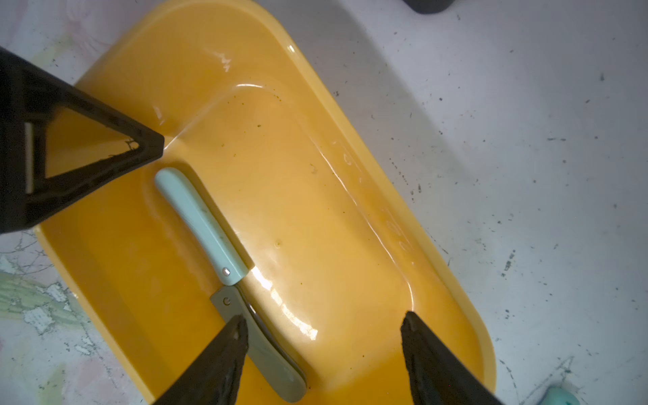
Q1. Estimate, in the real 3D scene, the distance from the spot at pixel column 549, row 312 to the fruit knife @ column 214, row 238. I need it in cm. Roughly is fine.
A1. 25 cm.

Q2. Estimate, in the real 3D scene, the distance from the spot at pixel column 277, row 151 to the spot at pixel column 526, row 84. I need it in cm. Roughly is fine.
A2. 18 cm.

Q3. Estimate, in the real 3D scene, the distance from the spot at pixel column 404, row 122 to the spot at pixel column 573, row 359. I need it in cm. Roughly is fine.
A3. 20 cm.

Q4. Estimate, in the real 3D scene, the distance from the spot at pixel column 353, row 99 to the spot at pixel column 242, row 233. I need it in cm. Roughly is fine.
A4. 13 cm.

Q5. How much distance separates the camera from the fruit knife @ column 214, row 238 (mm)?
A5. 168 mm.

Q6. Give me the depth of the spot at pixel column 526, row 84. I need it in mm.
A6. 154 mm.

